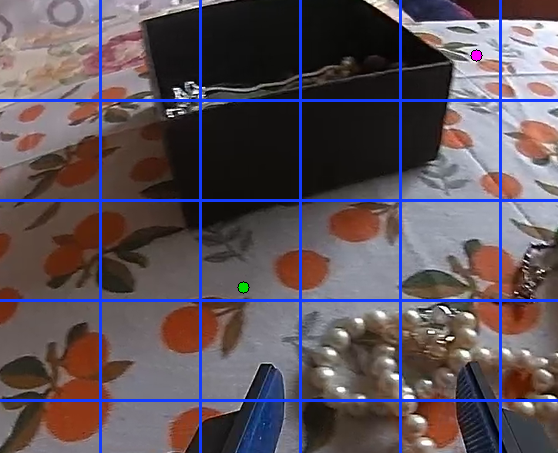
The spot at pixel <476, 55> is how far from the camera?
About 32.6 centimetres.
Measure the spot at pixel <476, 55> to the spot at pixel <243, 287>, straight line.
About 26.8 centimetres.
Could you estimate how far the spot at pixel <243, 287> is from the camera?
About 18.3 centimetres.
